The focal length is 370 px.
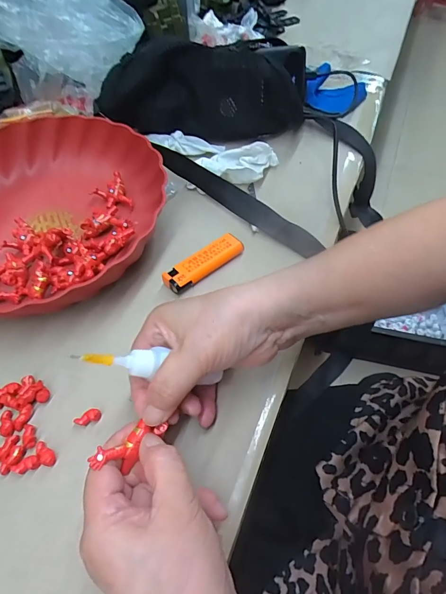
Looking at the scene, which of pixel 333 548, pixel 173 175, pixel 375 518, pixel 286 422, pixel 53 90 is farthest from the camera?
pixel 53 90

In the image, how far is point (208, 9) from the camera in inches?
28.62

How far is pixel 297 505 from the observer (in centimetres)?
38.8

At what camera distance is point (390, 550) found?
0.629 ft

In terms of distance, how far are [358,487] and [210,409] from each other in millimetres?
126

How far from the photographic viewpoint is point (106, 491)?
0.199 m

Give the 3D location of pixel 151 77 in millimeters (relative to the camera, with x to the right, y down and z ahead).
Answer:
(-81, -249, 418)

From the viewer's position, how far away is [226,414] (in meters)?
0.271

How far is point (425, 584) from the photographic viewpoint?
166 mm

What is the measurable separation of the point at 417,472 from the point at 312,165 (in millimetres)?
364

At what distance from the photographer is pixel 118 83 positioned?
1.365 feet

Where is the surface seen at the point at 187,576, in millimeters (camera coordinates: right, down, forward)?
(-16, 126, 165)

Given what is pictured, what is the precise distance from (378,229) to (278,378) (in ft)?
0.446

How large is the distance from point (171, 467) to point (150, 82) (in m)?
0.409

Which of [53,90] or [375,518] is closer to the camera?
[375,518]

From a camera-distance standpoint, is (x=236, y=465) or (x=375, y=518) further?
(x=236, y=465)

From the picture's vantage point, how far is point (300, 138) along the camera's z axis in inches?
18.85

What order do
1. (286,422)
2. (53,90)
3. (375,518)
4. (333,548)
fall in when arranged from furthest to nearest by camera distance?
1. (53,90)
2. (286,422)
3. (333,548)
4. (375,518)

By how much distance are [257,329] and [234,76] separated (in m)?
0.321

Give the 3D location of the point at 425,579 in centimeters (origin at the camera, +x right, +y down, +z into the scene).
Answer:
(9.2, 12.9, 16.7)

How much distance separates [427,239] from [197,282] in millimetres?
184

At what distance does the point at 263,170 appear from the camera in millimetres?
415

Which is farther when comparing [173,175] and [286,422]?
[173,175]
